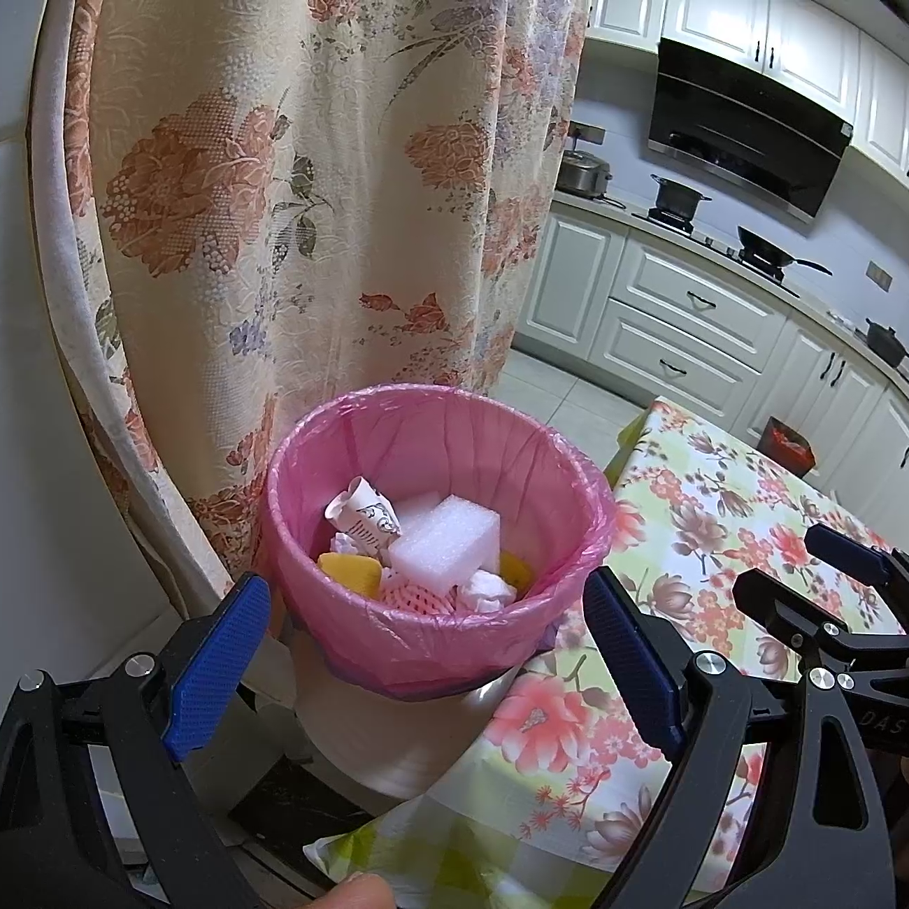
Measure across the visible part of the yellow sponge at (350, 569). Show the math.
True span ≈ 5.3 cm
Opposite edges: (319, 556), (379, 582)
Apparent span = √((379 - 319)² + (582 - 556)²) = 65 px
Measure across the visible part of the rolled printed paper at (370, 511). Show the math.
True span ≈ 4.8 cm
Opposite edges: (347, 535), (385, 497)
Apparent span = √((385 - 347)² + (535 - 497)²) = 54 px
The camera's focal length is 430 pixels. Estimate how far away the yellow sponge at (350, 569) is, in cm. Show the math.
Distance from the camera = focal length · true span / apparent span = 430 · 5.3 / 65 = 35.1 cm
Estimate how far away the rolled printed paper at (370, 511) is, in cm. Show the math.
Distance from the camera = focal length · true span / apparent span = 430 · 4.8 / 54 = 38.2 cm
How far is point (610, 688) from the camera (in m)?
0.269
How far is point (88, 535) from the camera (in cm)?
18.2
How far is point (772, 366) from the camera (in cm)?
132.4
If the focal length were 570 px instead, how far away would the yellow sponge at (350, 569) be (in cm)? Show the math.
Distance from the camera = focal length · true span / apparent span = 570 · 5.3 / 65 = 46.5 cm
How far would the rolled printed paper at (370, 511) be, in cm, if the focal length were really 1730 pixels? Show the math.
Distance from the camera = focal length · true span / apparent span = 1730 · 4.8 / 54 = 153.8 cm
